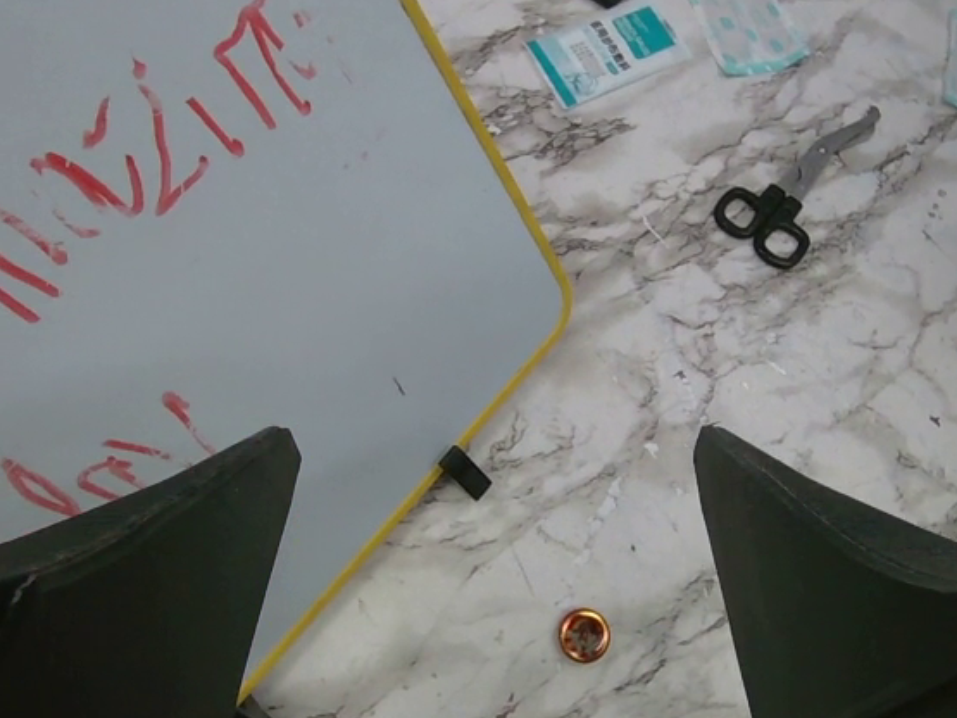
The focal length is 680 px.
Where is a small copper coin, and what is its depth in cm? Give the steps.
Pixel: (583, 629)
Edge pixels: (584, 608), (584, 663)
Span in the image = 663 − 608 = 55 px
Real span ≈ 2.6 cm
Distance = focal length × real span ÷ span in the image = 680 × 2.6 ÷ 55 = 32.1 cm
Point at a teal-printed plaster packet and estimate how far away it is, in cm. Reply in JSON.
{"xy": [752, 37], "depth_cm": 46.9}
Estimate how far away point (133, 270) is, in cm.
22.1
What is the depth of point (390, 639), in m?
0.337
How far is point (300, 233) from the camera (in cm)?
25.4
